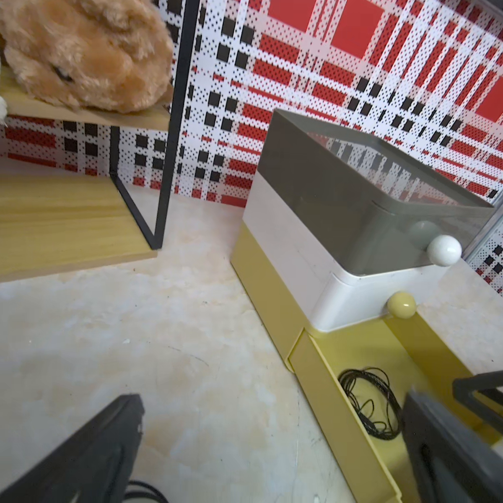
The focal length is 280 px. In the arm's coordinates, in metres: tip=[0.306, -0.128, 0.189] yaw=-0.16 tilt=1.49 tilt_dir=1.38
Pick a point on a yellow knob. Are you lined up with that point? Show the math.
Yellow knob: at (402, 306)
Spot straight below the gripper: below the picture
Gap right in the picture ≈ 0.168 m
Gap up in the picture ≈ 0.170 m
Picture right, in the arm's axes = (cos(yaw), sin(yaw)) = (cos(-0.16), sin(-0.16)) = (0.987, -0.159)
Picture up, in the arm's axes = (-sin(yaw), cos(yaw)) = (0.159, 0.987)
Move = gap right · picture right + gap up · picture up = 0.168 · (0.987, -0.159) + 0.170 · (0.159, 0.987) = (0.193, 0.141) m
Goal = tip + move = (0.306, -0.128) + (0.193, 0.141) = (0.499, 0.013) m
Length of the move = √(0.193² + 0.141²) = 0.239 m
Lined up (within 0.02 m)? 0.239 ≥ 0.02, so no
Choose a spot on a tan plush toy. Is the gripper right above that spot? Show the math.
Tan plush toy: at (86, 51)
Spot straight below the gripper: below the picture
Gap right in the picture ≈ -0.156 m
Gap up in the picture ≈ 0.187 m
Picture right, in the arm's axes = (cos(yaw), sin(yaw)) = (cos(-0.16), sin(-0.16)) = (0.987, -0.159)
Picture up, in the arm's axes = (-sin(yaw), cos(yaw)) = (0.159, 0.987)
Move = gap right · picture right + gap up · picture up = -0.156 · (0.987, -0.159) + 0.187 · (0.159, 0.987) = (-0.124, 0.209) m
Goal = tip + move = (0.306, -0.128) + (-0.124, 0.209) = (0.182, 0.081) m
Length of the move = √((-0.124)² + 0.209²) = 0.243 m
Lined up (within 0.02 m)? 0.243 ≥ 0.02, so no
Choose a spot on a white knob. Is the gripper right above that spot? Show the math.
White knob: at (444, 250)
Spot straight below the gripper: below the picture
Gap right in the picture ≈ 0.166 m
Gap up in the picture ≈ 0.166 m
Picture right, in the arm's axes = (cos(yaw), sin(yaw)) = (cos(-0.16), sin(-0.16)) = (0.987, -0.159)
Picture up, in the arm's axes = (-sin(yaw), cos(yaw)) = (0.159, 0.987)
Move = gap right · picture right + gap up · picture up = 0.166 · (0.987, -0.159) + 0.166 · (0.159, 0.987) = (0.190, 0.137) m
Goal = tip + move = (0.306, -0.128) + (0.190, 0.137) = (0.496, 0.009) m
Length of the move = √(0.190² + 0.137²) = 0.234 m
Lined up (within 0.02 m)? 0.234 ≥ 0.02, so no
